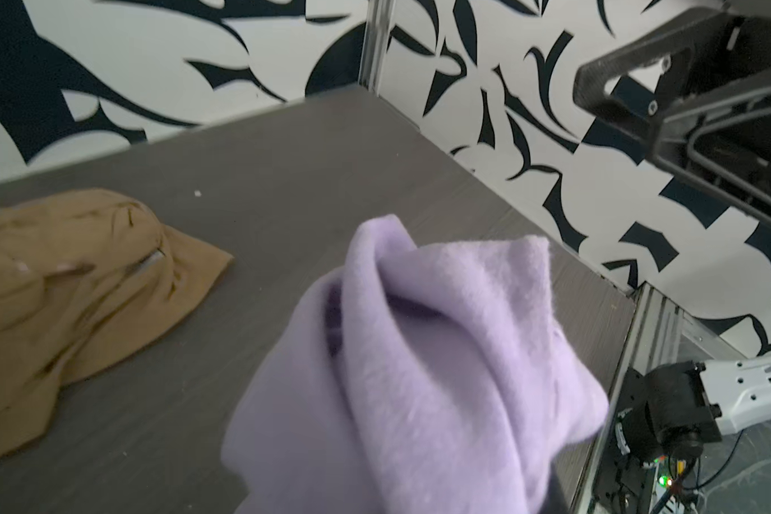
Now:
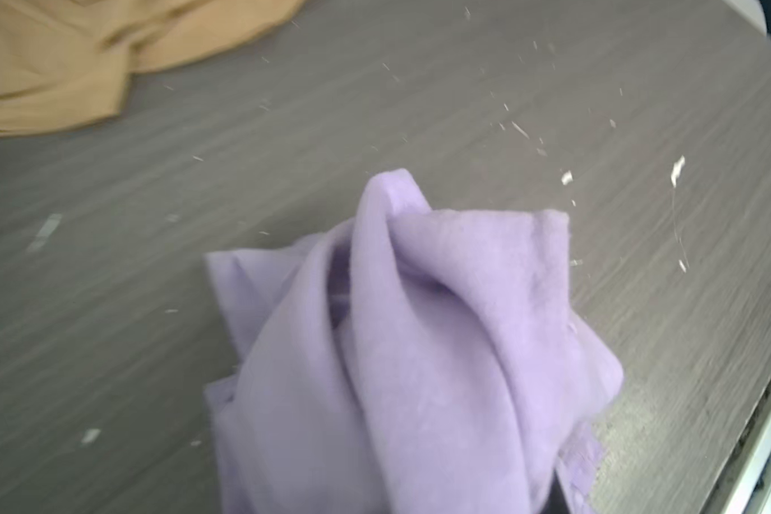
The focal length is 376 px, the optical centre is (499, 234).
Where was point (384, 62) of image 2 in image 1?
[284, 323]
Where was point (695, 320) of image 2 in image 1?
hidden
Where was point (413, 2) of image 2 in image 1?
[304, 264]
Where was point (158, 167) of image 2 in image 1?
[88, 472]
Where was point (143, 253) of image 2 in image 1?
out of view
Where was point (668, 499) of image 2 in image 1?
out of view
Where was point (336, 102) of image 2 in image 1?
[246, 368]
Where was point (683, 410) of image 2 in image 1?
out of view
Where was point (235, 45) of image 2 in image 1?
[155, 337]
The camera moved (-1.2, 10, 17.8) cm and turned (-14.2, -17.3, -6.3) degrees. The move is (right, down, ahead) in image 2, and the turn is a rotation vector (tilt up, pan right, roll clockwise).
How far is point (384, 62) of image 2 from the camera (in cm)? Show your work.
Same point in image 1: (284, 323)
Lens distortion: small, but non-square pixels can throw off triangulation
Depth by eye: about 33.0 cm
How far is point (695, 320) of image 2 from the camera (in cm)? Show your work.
Same point in image 1: hidden, so can't triangulate
Depth by eye: about 29.0 cm
